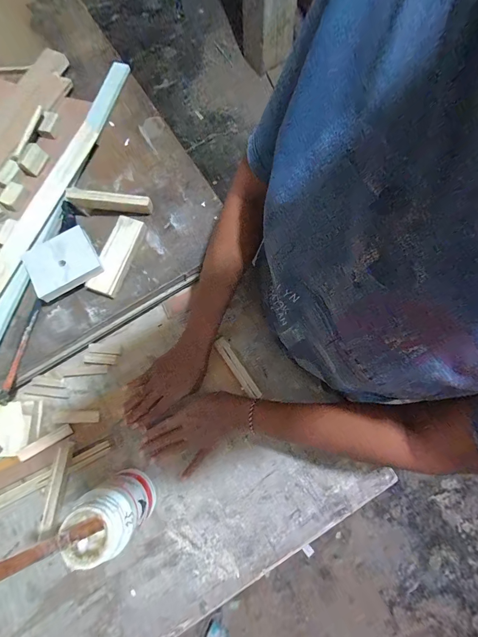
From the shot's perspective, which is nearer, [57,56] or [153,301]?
[153,301]

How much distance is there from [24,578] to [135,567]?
6.50 inches

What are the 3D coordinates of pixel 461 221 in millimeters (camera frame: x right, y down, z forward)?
(134, -59, 181)

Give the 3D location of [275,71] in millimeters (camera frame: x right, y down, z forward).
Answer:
(224, -1498, 1808)

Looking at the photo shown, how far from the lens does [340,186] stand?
0.750 ft

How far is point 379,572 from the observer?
1.20 meters

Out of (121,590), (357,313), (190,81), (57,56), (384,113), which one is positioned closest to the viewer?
(384,113)

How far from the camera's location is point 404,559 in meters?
1.21

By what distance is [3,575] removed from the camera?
25.0 cm

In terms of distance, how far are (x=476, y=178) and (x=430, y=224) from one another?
3.2 centimetres

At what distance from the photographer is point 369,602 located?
3.856ft

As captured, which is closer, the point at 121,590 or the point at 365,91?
the point at 365,91

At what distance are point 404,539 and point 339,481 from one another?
114.4cm

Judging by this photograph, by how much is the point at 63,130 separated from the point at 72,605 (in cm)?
77.5

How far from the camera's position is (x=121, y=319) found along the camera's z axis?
1.625ft

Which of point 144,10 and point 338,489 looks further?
point 144,10

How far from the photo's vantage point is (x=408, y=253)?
0.21 metres

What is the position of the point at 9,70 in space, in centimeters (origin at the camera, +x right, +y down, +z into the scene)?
(-45.8, -49.5, 59.6)

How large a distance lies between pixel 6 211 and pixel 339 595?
1.66 metres

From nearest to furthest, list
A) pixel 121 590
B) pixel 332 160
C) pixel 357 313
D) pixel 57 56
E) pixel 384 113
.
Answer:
pixel 384 113
pixel 332 160
pixel 357 313
pixel 121 590
pixel 57 56

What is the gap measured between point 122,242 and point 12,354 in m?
0.25

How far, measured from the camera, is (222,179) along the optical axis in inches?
62.92

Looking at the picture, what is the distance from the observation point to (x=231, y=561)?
43.6 centimetres
